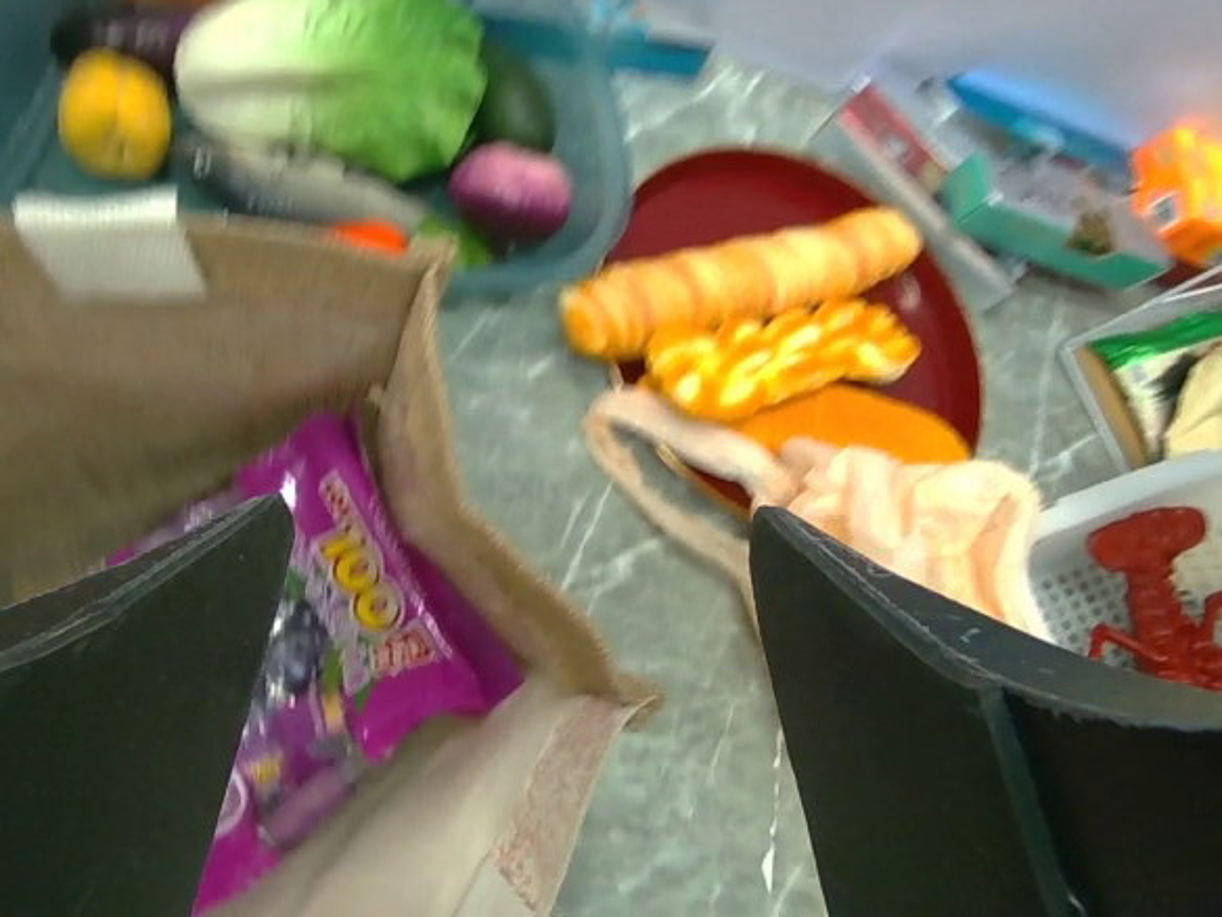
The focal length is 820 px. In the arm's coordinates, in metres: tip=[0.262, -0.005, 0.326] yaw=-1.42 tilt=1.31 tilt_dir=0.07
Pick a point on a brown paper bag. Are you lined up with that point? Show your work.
Brown paper bag: pixel (72, 415)
Where the gripper would land if it went straight down: (397, 643)
Offset right in the image ~ -0.122 m
Offset up in the image ~ 0.072 m
Image right, in the arm's axes = (cos(yaw), sin(yaw)) = (cos(-1.42), sin(-1.42)) = (0.150, -0.989)
Image up, in the arm's axes = (-sin(yaw), cos(yaw)) = (0.989, 0.150)
Move = offset right * image right + offset up * image up = -0.122 * (0.150, -0.989) + 0.072 * (0.989, 0.150) = (0.053, 0.131) m
Target = tip + move = (0.262, -0.005) + (0.053, 0.131) = (0.315, 0.126) m
Length of the move = sqrt(0.053**2 + 0.131**2) = 0.141 m
Lined up (within 0.02 m)? 0.141 >= 0.02, so no
